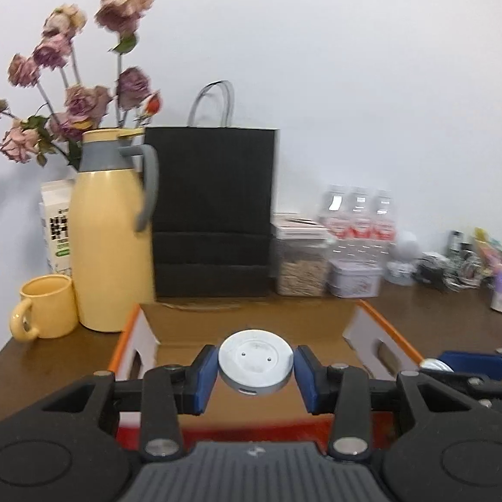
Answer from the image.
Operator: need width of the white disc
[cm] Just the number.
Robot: 3
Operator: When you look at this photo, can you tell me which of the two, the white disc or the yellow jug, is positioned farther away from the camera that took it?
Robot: yellow jug
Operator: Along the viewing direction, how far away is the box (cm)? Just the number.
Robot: 45
